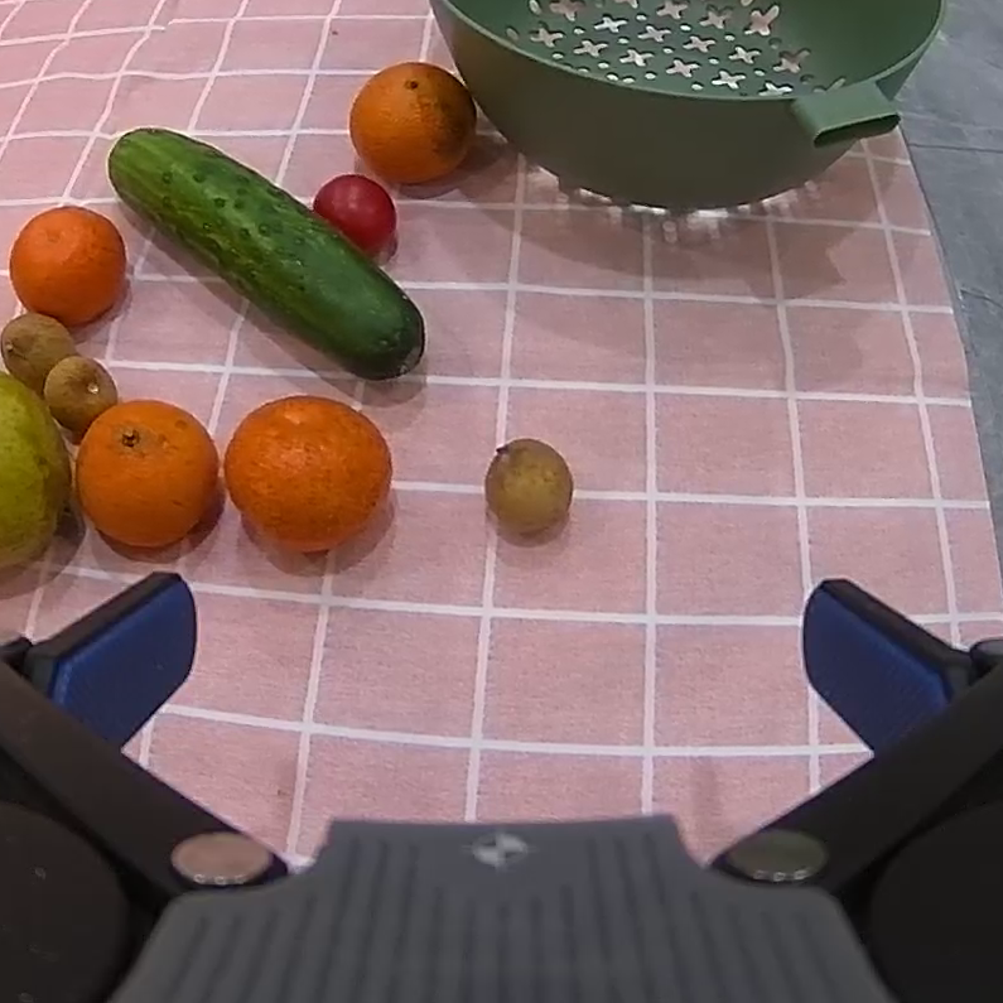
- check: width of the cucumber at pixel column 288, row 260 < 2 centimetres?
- No.
